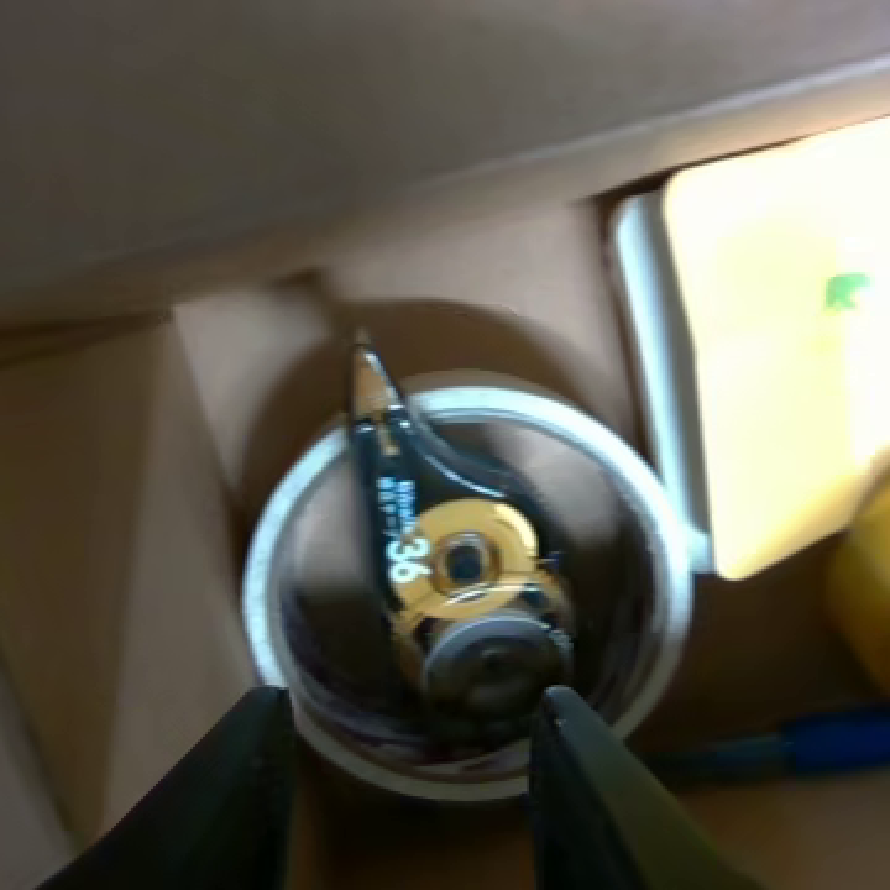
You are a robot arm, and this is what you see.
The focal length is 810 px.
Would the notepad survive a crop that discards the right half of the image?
No.
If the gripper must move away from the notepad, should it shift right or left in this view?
Left.
